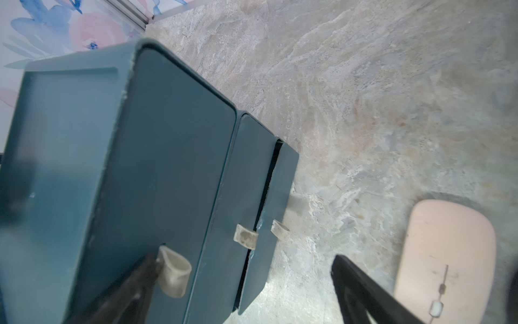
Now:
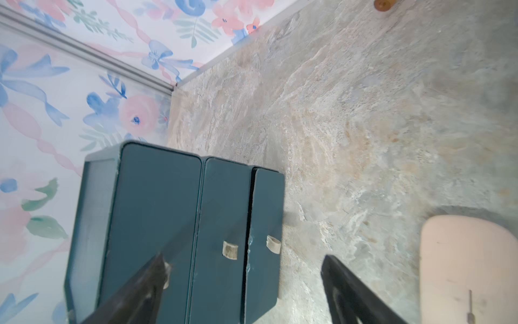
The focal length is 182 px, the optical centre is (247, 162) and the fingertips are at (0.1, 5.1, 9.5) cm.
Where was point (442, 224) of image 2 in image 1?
[432, 207]
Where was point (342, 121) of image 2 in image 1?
[352, 96]
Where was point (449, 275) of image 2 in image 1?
[431, 251]
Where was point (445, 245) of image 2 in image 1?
[432, 226]
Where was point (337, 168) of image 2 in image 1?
[338, 143]
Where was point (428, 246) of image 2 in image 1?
[416, 226]
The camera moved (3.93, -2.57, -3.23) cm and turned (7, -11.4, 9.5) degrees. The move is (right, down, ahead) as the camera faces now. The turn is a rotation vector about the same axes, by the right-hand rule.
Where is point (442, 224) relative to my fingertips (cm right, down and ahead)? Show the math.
Same point in image 1: (432, 207)
Lens distortion: small
Corrected for the turn = (432, 207) rotated by (-7, 11.4, -9.5) degrees = (545, 203)
Parallax in x = 545 − 442 = 103 px
Pixels from centre = 545 − 247 = 298 px
Depth = (focal length × move right − pixels from centre × move ahead) ÷ parallax = (182 × 3.93 − 298 × (-3.23)) ÷ 103 = (715.26 − (-962.54)) ÷ 103 = 1677.8 ÷ 103 = 16.3 cm
Right of the camera ≈ 17.6 cm
Down from the camera ≈ 5.2 cm
From the fingertips = (right, down, depth) − fingertips = (17.6, 5.2, 16.3) − (0.1, 5.1, 9.5) = (17.5, 0.1, 6.8) cm
Between the fingers? no
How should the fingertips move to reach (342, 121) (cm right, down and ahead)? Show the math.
Same point in image 1: (352, 96)
Lens distortion: small
Corrected for the turn = (352, 96) rotated by (-7, 11.4, -9.5) degrees = (388, 92)
Parallax in x = 388 − 342 = 46 px
Pixels from centre = 388 − 247 = 141 px
Depth = (focal length × move right − pixels from centre × move ahead) ÷ parallax = (182 × 3.93 − 141 × (-3.23)) ÷ 46 = (715.26 − (-455.43)) ÷ 46 = 1170.69 ÷ 46 = 25.4 cm
Right of the camera ≈ 13.3 cm
Down from the camera ≈ -5.3 cm
From the fingertips = (right, down, depth) − fingertips = (13.3, -5.3, 25.4) − (0.1, 5.1, 9.5) = (13.2, -10.4, 15.9) cm
Between the fingers? no
